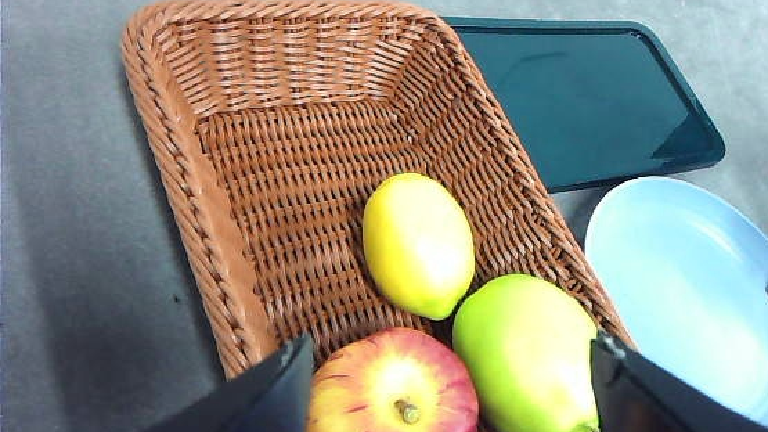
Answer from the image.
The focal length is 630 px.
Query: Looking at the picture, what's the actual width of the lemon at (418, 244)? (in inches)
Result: about 2.3 inches
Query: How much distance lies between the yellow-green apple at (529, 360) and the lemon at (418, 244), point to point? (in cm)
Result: about 7.6 centimeters
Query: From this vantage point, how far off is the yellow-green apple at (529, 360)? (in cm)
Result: about 27.9 centimeters
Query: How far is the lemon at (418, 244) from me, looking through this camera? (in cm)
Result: about 30.5 centimeters
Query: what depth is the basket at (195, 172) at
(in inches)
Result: about 11.0 inches
